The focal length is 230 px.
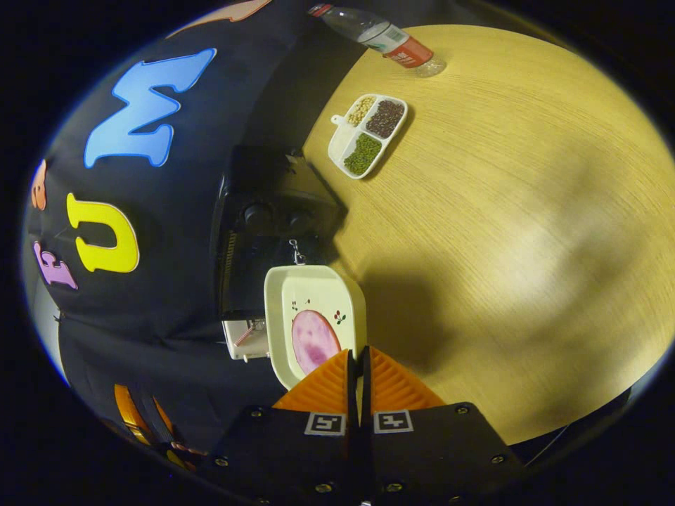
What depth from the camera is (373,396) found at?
0.270 ft

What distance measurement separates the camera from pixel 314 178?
38.0 centimetres

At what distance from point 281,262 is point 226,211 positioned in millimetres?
154

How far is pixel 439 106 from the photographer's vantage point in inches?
7.94

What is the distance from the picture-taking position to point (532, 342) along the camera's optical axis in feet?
0.408

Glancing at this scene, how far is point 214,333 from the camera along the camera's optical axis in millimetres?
771

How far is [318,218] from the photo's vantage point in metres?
0.340

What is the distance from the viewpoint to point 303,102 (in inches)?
16.54

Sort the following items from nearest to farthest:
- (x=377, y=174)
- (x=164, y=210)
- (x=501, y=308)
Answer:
1. (x=501, y=308)
2. (x=377, y=174)
3. (x=164, y=210)

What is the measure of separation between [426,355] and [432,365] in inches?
0.64

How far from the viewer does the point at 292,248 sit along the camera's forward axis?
1.183ft

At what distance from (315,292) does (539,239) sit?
20.4 cm

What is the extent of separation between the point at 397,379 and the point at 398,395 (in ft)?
0.047

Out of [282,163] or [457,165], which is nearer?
[457,165]

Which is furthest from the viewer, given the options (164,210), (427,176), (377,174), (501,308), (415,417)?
(164,210)

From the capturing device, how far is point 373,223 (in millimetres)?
302

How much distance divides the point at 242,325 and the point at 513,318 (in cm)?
61.4

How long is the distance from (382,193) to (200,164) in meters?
0.452

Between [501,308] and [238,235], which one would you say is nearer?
[501,308]

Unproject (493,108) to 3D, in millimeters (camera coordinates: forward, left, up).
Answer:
(145, -158, 176)

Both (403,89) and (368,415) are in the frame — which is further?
(403,89)

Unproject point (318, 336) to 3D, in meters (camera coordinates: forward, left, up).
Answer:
(0.190, 0.018, -0.085)

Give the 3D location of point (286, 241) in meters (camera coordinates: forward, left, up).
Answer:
(0.350, 0.081, 0.021)
